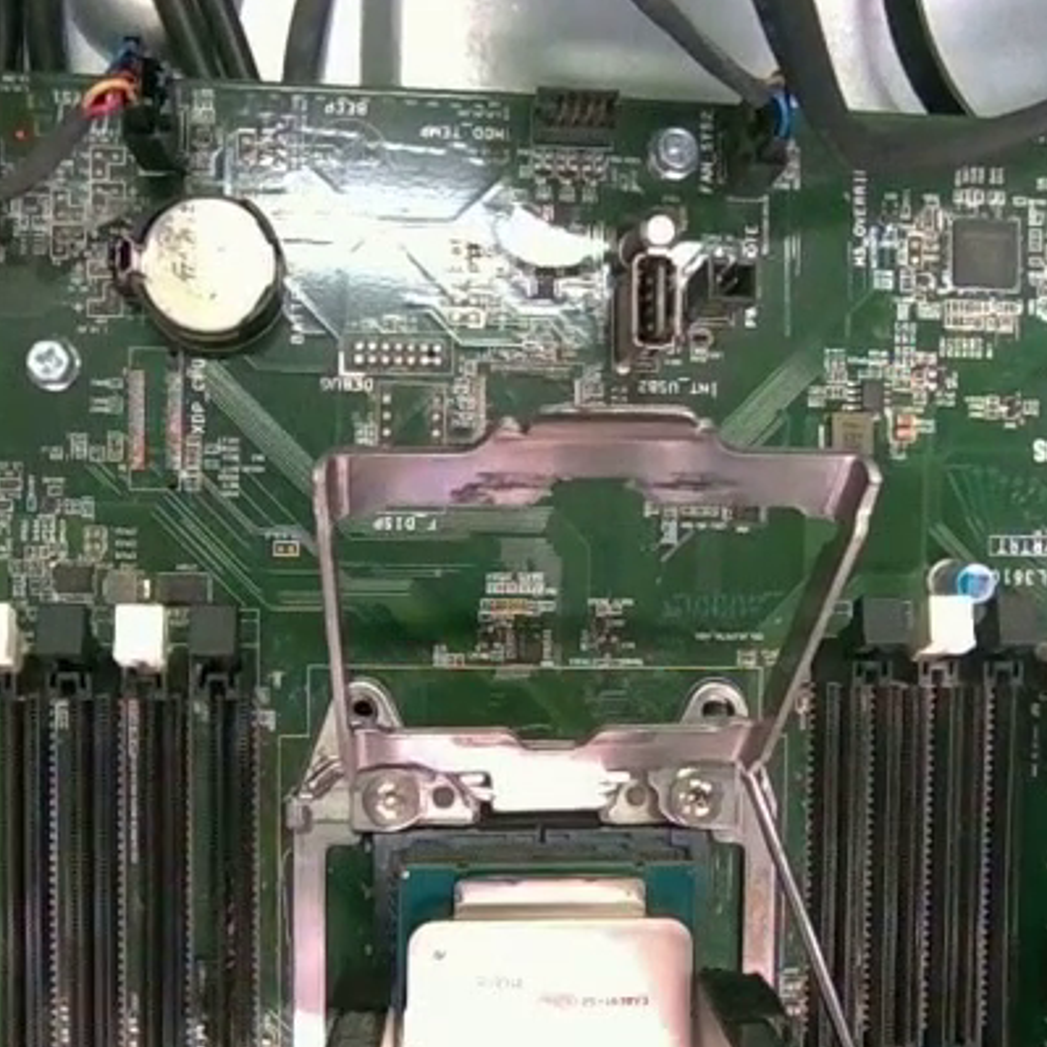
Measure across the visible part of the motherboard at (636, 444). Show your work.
Actual size ~ 14.3 cm
Edges: (636, 101), (636, 1037)
Apparent size = 1037 - 101 = 936 px
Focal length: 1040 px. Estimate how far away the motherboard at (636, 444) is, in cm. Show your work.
Depth = focal length * actual size / apparent size = 1040 * 14.3 / 936 = 15.9 cm
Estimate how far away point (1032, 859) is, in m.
0.16
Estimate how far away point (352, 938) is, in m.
0.16
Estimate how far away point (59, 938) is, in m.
0.16
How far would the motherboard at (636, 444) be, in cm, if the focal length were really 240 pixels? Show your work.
Depth = focal length * actual size / apparent size = 240 * 14.3 / 936 = 3.7 cm
